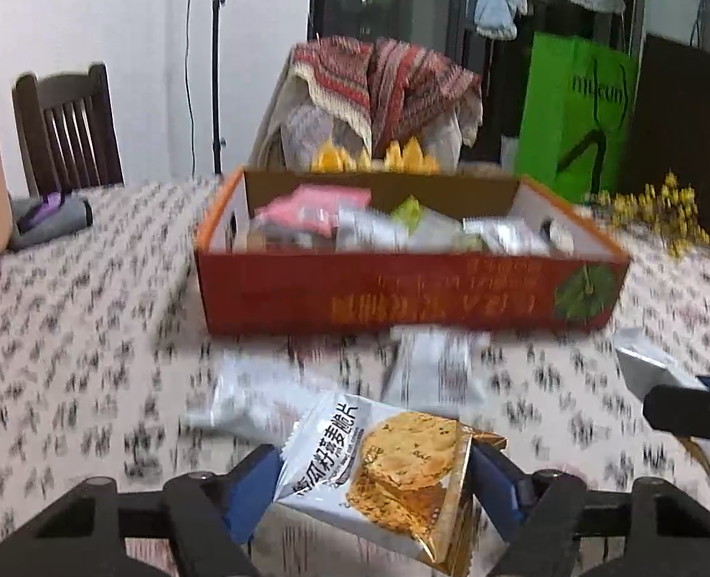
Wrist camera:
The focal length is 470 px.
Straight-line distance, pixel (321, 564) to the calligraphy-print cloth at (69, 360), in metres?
0.237 m
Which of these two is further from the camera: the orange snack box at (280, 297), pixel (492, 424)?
the orange snack box at (280, 297)
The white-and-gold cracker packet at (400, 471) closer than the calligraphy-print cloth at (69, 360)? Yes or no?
yes
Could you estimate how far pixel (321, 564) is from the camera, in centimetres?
17.6 cm
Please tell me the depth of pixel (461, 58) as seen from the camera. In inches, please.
76.5 in
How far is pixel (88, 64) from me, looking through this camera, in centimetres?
97.6 cm
